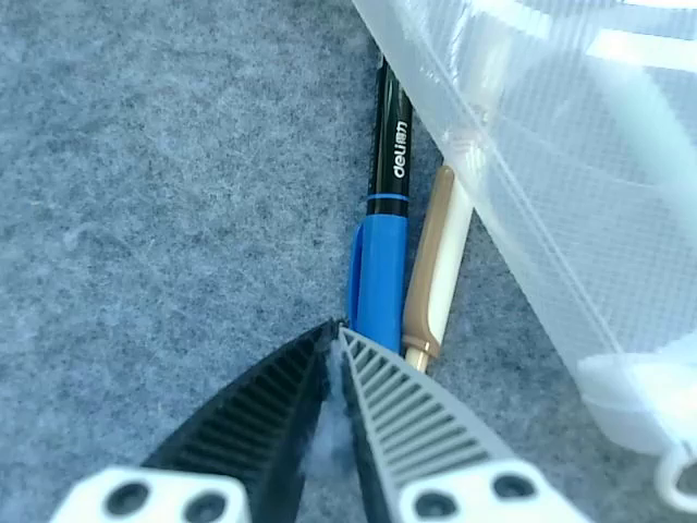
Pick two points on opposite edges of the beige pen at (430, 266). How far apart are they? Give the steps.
True size ≈ 1.2 cm
Endpoints: (415, 263), (457, 273)
Size in the image = √((457 - 415)² + (273 - 263)²) = 43 px
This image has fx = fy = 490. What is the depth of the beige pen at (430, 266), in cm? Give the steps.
Distance = focal length × true size / size in the image = 490 × 1.2 / 43 = 13.7 cm
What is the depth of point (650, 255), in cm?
12.8
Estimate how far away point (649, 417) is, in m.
0.095
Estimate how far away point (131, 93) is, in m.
0.148
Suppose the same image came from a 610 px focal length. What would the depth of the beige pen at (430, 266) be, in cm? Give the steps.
Distance = focal length × true size / size in the image = 610 × 1.2 / 43 = 17.0 cm
